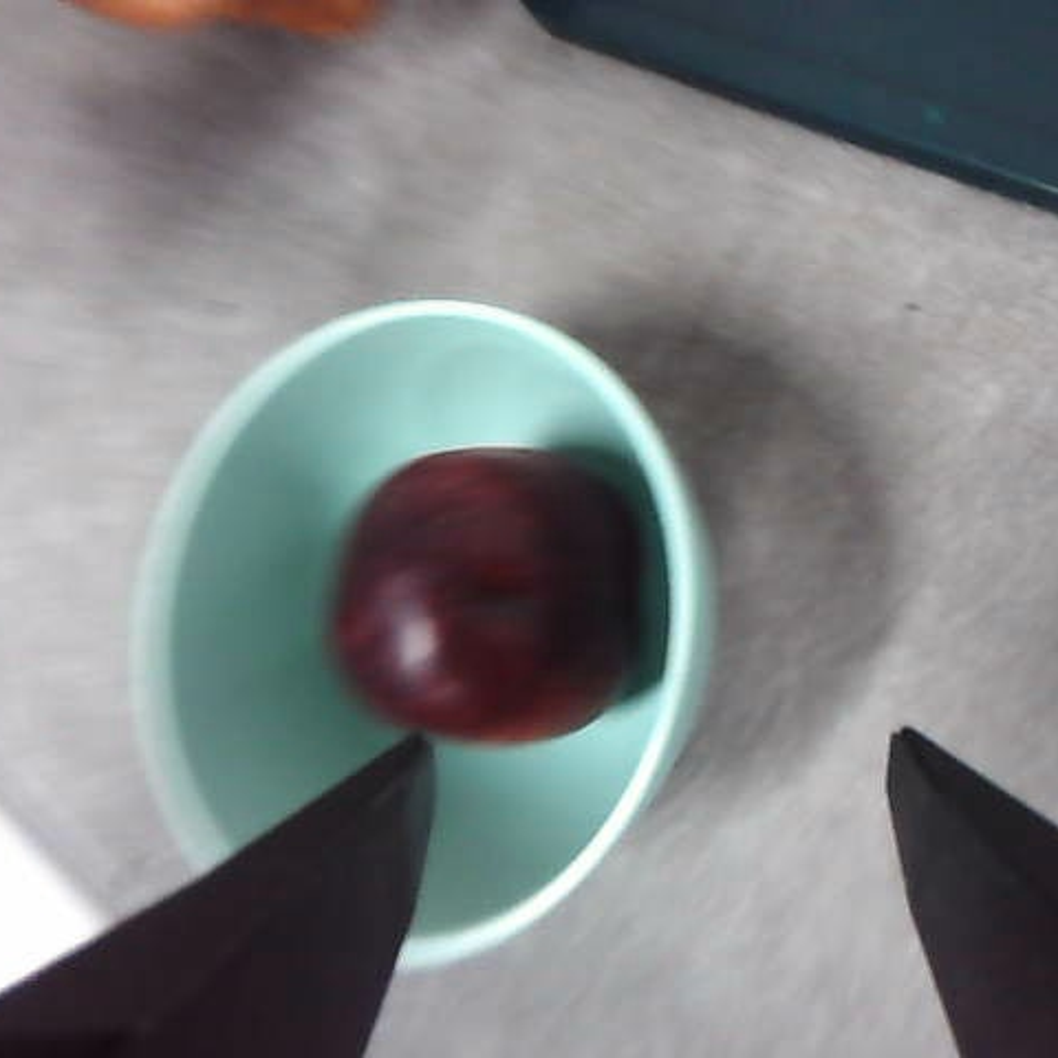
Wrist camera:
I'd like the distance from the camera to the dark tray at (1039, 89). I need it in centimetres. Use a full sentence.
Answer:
The camera sees the dark tray at (1039, 89) at a depth of 20.2 centimetres.
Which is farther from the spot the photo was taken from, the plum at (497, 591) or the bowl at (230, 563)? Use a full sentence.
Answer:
Depth comparison of the plum at (497, 591) and the bowl at (230, 563): the farther is the bowl.
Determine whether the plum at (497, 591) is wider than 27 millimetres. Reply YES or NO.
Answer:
YES
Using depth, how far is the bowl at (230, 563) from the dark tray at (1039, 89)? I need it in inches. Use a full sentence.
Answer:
The Euclidean distance from the bowl at (230, 563) to the dark tray at (1039, 89) measures 7.5 inches.
